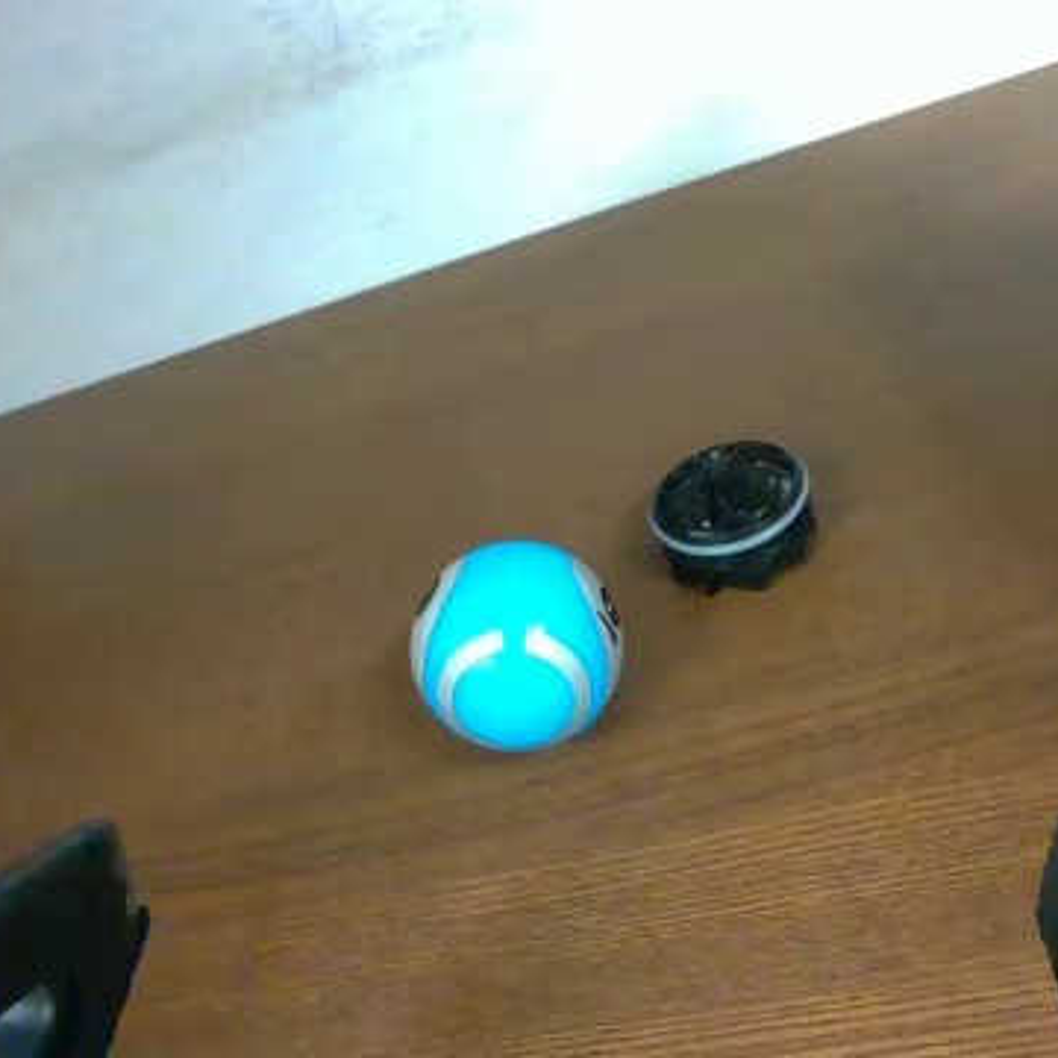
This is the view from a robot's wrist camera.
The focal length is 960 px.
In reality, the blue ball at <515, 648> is 5.7 cm wide.
